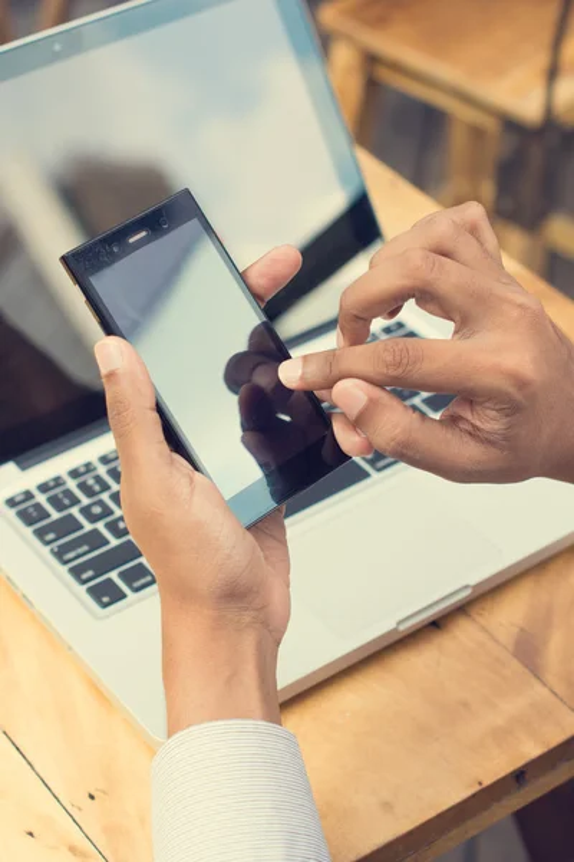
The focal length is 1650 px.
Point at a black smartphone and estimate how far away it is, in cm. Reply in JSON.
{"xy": [207, 357], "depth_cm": 67.6}
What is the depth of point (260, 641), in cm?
63.4
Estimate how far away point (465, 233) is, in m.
0.67
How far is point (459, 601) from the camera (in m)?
0.71
